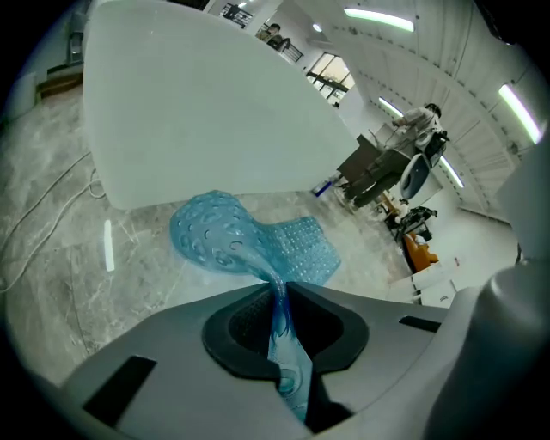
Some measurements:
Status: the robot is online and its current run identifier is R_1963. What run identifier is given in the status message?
The run identifier is R_1963.
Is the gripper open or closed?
The gripper is closed on a flexible item.
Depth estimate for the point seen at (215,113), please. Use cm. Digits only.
26.7
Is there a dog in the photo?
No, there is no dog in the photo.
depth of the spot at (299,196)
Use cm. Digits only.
99.7
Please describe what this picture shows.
A gripper holds a translucent blue, bumpy item above a grey marbled floor beside a large white panel-like object, with a person at a desk in the background of a bright room.
